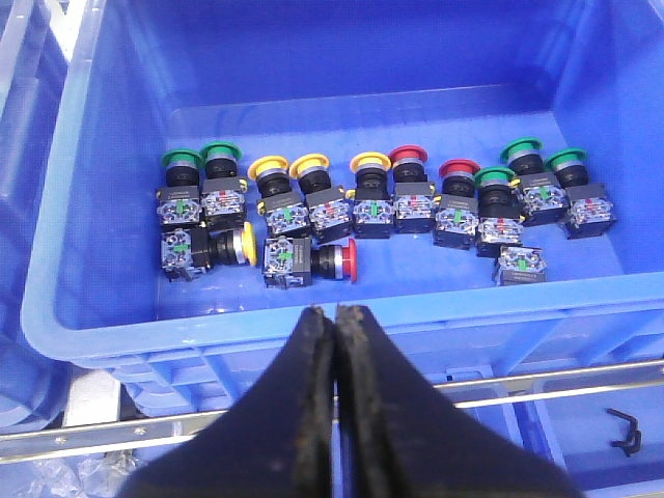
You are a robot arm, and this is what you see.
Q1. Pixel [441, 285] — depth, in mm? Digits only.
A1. 432

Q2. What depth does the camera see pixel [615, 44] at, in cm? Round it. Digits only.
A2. 42

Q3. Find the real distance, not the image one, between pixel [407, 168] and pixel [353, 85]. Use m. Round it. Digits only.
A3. 0.12

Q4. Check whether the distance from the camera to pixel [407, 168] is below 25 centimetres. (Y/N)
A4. N

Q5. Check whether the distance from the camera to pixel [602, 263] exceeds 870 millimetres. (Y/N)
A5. N

